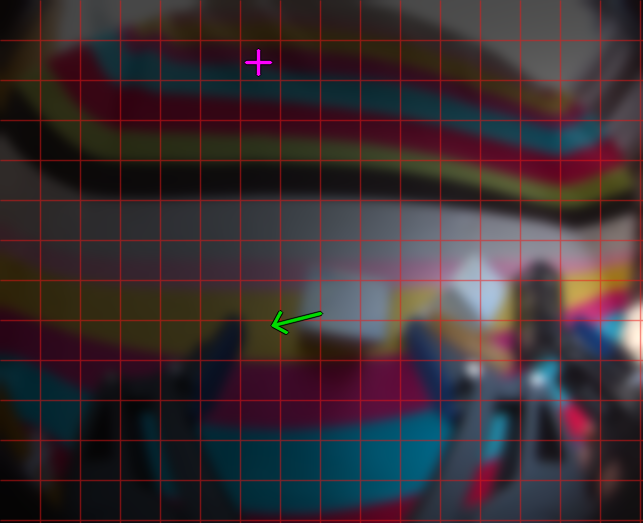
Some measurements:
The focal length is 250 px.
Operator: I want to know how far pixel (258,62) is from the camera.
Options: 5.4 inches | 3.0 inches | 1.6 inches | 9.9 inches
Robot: 9.9 inches
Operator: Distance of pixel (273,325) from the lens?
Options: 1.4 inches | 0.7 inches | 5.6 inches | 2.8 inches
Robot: 5.6 inches
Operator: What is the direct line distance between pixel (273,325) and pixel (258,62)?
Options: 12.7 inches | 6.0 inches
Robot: 12.7 inches
